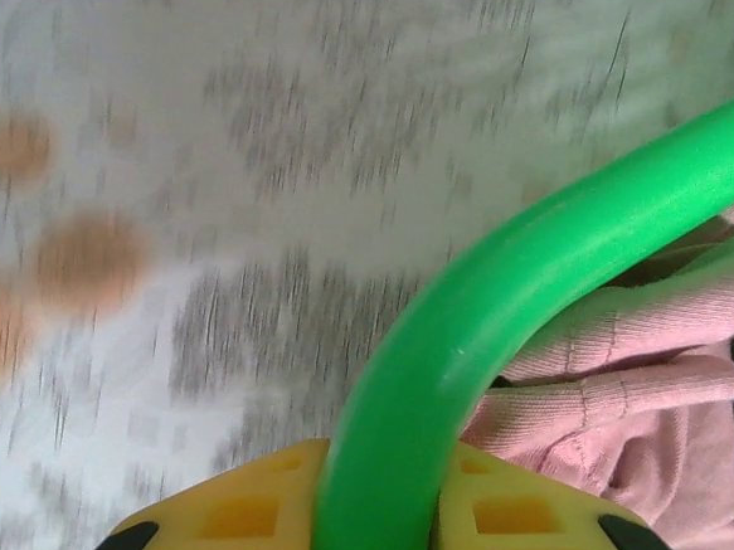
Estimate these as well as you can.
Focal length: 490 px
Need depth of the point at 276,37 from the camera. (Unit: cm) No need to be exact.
Roughly 16 centimetres.
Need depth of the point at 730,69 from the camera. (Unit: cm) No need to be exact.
Roughly 19 centimetres.
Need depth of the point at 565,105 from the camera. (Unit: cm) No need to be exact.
Roughly 18 centimetres.
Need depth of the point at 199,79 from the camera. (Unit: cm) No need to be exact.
Roughly 15 centimetres.
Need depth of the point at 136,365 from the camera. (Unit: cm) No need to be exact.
Roughly 15 centimetres.
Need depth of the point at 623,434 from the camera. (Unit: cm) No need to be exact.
Roughly 14 centimetres.
